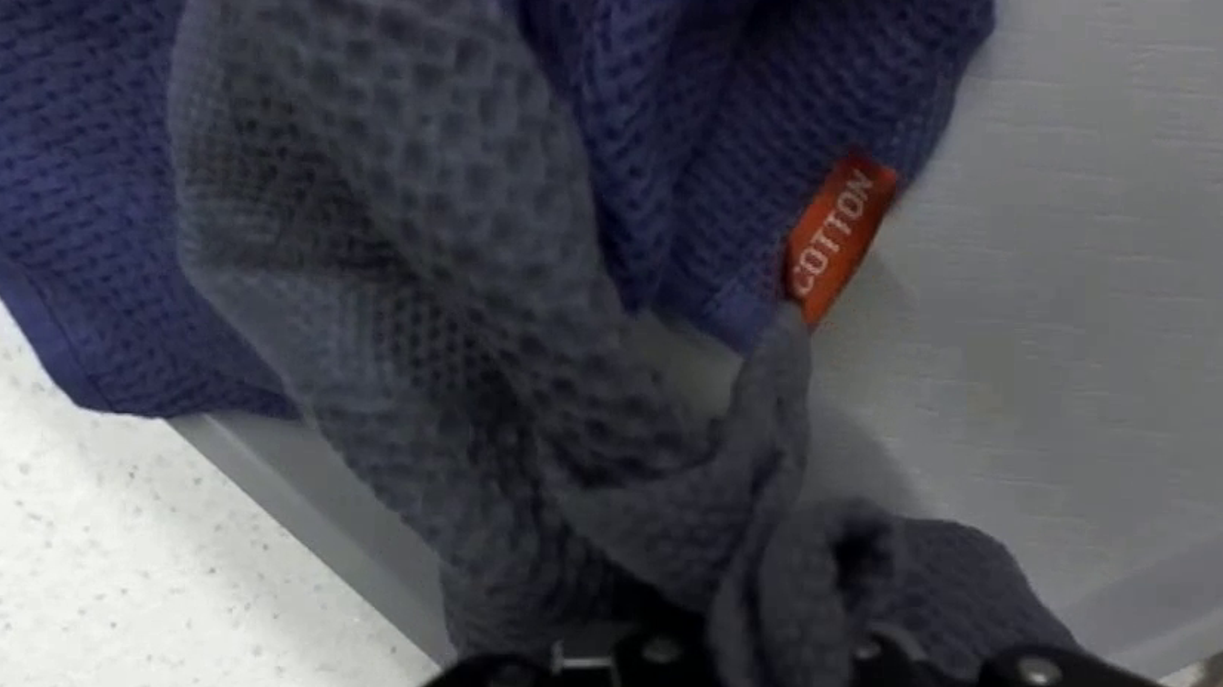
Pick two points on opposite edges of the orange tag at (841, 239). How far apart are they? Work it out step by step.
Actual size: about 1.7 cm
Endpoints: (800, 213), (866, 255)
Size in pixels = sqrt((866 - 800)^2 + (255 - 213)^2) = 78 px
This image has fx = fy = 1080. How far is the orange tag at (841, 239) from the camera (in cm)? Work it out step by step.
Depth = focal length * actual size / size in pixels = 1080 * 1.7 / 78 = 23.5 cm
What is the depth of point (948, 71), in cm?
20.1
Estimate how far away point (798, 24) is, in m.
0.200
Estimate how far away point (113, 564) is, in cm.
32.6
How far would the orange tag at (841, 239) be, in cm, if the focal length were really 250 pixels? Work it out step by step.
Depth = focal length * actual size / size in pixels = 250 * 1.7 / 78 = 5.4 cm
